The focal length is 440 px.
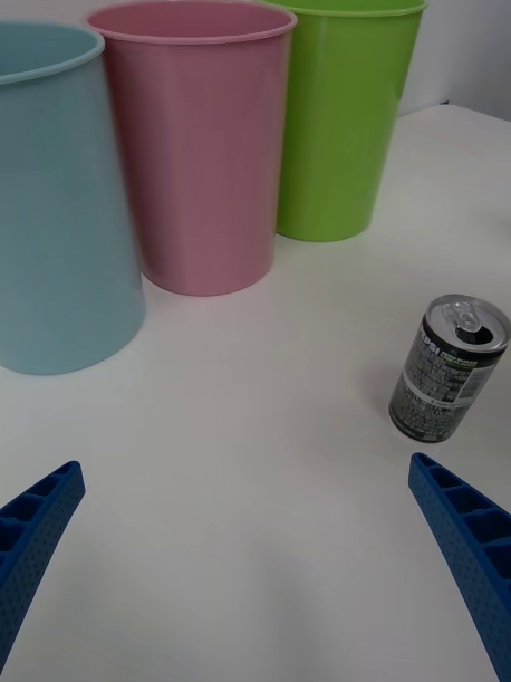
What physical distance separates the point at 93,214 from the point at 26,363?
5.71 inches

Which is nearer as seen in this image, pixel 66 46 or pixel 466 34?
pixel 66 46

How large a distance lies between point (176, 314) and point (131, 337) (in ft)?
0.17

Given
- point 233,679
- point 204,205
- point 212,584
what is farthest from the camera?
point 204,205

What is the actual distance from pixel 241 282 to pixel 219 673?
0.33m

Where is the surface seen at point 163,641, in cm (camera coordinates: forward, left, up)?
(23.6, 5.1, -16.5)

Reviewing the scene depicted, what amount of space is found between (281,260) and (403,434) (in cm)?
24.4

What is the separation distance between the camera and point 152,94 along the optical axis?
312 millimetres

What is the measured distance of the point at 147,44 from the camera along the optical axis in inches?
11.36

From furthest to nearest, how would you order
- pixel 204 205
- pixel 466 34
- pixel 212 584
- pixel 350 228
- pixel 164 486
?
pixel 466 34 → pixel 350 228 → pixel 204 205 → pixel 164 486 → pixel 212 584

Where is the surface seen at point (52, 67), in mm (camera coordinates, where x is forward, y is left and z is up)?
(234, 109, 147)

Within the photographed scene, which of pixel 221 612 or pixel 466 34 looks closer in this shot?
pixel 221 612

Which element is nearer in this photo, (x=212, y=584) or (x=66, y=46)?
(x=212, y=584)

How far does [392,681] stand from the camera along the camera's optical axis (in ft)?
0.74

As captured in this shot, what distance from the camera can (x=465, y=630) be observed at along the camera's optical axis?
242mm

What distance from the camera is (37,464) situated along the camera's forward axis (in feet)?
1.03

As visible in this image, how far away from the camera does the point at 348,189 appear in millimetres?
480

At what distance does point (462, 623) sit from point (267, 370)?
0.22 metres

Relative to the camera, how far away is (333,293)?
456mm

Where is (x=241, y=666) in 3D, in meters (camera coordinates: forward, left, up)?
(0.228, 0.007, -0.173)

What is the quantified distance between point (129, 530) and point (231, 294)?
251mm

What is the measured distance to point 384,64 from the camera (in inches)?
15.66

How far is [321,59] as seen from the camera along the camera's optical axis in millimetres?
388
